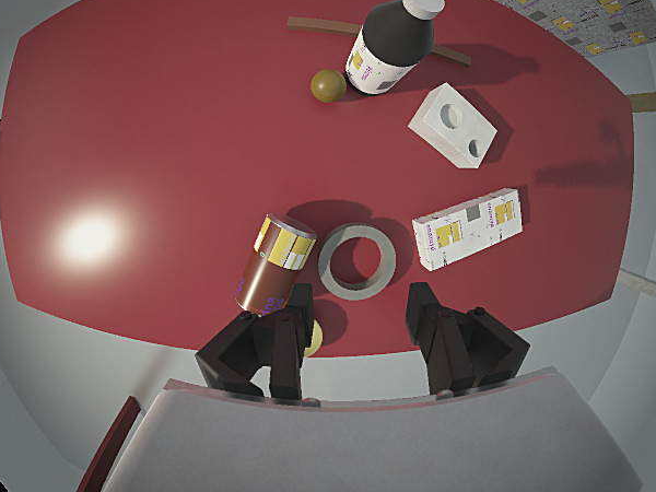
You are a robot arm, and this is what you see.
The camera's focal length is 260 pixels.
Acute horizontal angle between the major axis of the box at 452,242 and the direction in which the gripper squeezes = 17°
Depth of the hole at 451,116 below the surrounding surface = 0.5 in
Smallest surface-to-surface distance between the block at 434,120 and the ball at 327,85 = 3.9 in
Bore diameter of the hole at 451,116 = 1.3 in
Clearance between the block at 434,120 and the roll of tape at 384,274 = 5.7 in
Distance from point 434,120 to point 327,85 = 5.4 in
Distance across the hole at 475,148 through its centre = 1.0 in
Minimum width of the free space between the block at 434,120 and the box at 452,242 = 2.1 in
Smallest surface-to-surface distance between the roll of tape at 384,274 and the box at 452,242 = 1.6 in
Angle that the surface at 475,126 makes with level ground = 0°
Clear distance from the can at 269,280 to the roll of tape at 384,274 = 0.6 in
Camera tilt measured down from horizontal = 74°
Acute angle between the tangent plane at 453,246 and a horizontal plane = 0°
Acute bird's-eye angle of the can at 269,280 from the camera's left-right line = 64°
